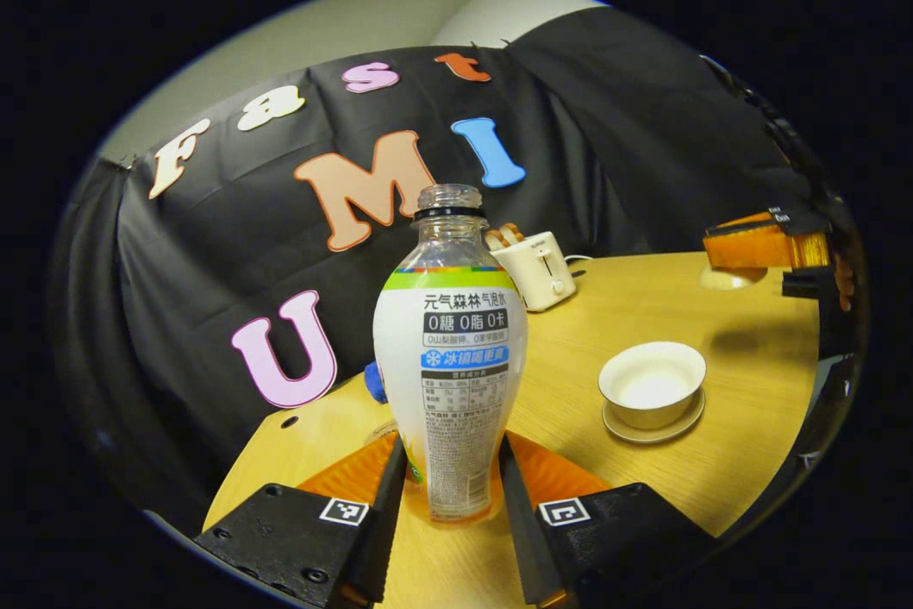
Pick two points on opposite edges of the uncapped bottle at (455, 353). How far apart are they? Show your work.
Real size ≈ 5.1 cm
Endpoints: (374, 353), (525, 353)
Size in pixels = 525 - 374 = 151 px
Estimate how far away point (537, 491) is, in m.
0.08
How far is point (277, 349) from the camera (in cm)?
61.6
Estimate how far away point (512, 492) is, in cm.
7.9
